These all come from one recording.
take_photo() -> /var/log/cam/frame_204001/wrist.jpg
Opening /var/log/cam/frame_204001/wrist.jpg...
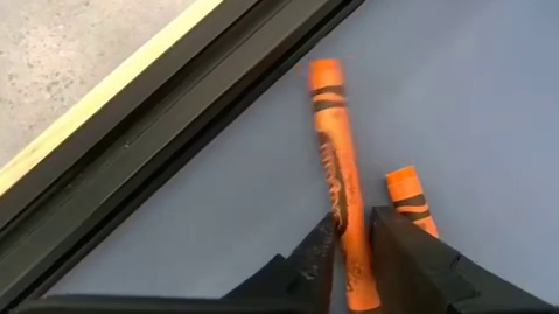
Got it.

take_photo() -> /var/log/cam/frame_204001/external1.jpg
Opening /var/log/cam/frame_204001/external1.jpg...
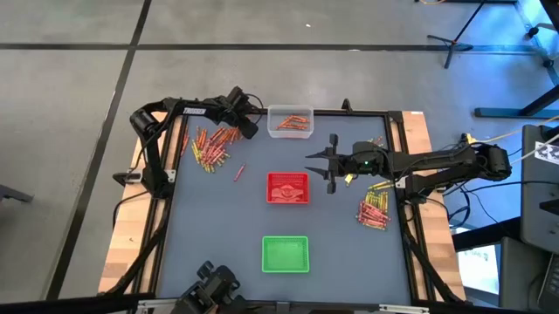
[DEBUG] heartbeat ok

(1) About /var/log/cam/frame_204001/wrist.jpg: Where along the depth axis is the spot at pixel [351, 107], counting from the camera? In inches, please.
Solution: 3.9 inches or so.
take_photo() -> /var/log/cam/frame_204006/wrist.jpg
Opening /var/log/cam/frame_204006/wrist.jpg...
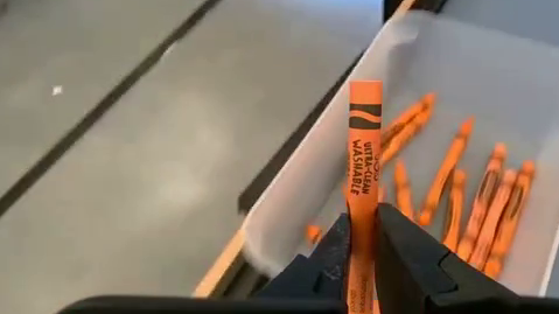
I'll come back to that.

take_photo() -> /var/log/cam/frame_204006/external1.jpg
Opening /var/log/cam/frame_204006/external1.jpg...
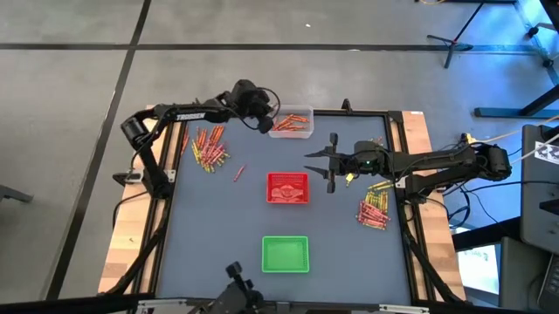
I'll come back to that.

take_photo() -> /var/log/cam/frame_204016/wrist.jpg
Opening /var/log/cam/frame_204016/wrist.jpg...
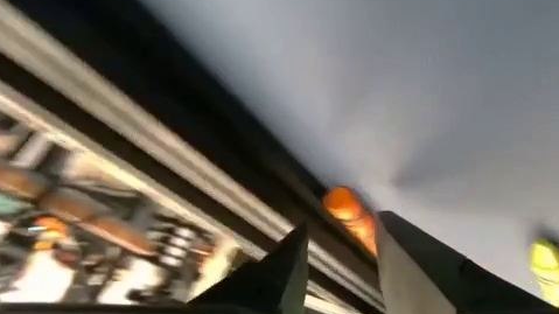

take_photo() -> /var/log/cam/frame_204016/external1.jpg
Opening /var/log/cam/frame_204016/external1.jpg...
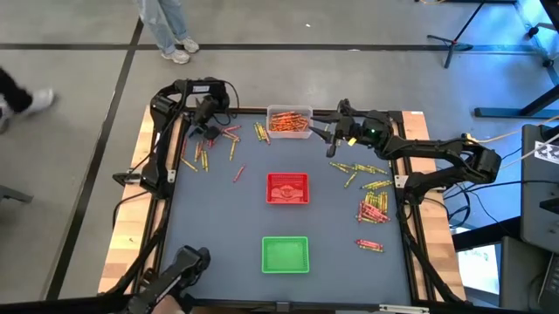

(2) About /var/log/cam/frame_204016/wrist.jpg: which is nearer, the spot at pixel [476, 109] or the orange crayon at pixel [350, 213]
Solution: The nearer one is the spot at pixel [476, 109].
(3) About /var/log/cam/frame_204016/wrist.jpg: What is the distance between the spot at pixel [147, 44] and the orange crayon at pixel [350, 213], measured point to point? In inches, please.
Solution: Around 3.0 inches.
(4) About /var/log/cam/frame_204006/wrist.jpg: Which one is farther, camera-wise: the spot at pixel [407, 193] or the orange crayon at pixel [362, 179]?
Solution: The spot at pixel [407, 193].
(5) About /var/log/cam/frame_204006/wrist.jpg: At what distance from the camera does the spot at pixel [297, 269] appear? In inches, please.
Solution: 2.7 inches from the camera.
